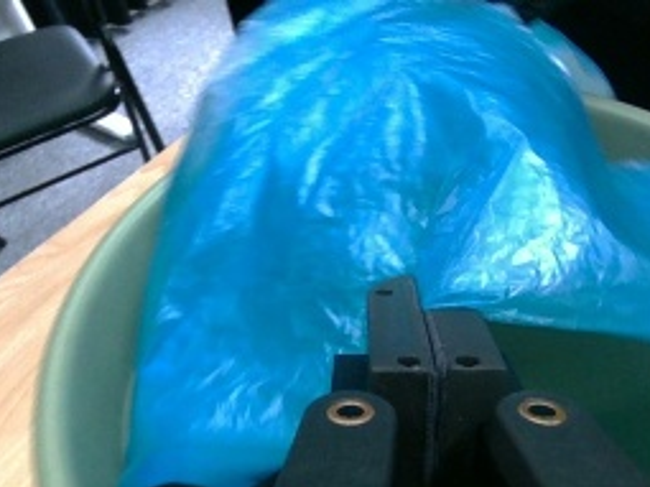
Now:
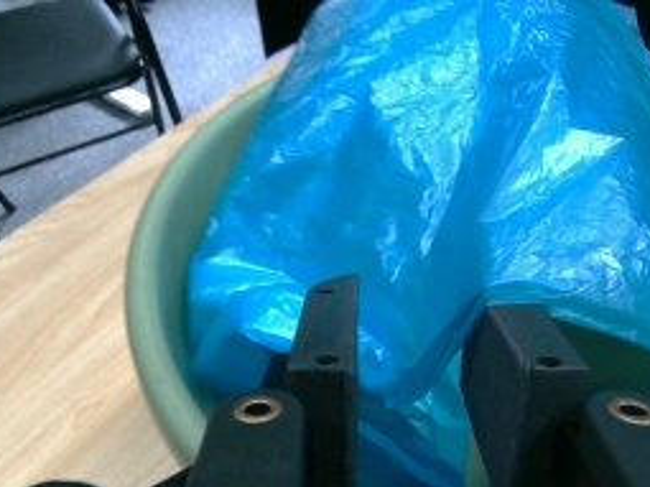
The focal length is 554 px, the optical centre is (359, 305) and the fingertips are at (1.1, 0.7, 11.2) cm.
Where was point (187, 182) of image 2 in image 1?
[116, 263]
